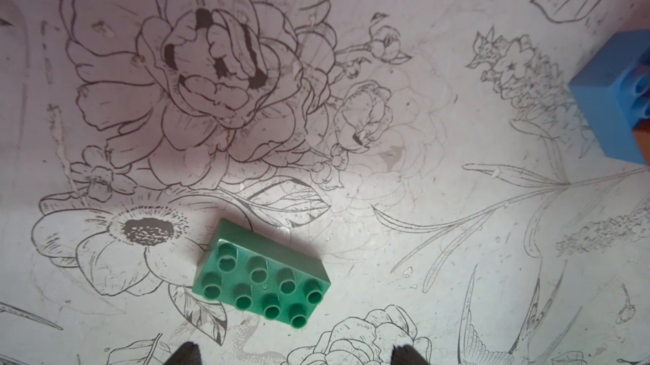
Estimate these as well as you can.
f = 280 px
how big is the green brick located at [253, 274] lengthwise
Use a full sentence. From one end to the other, the green brick located at [253, 274] is roughly 62 mm.
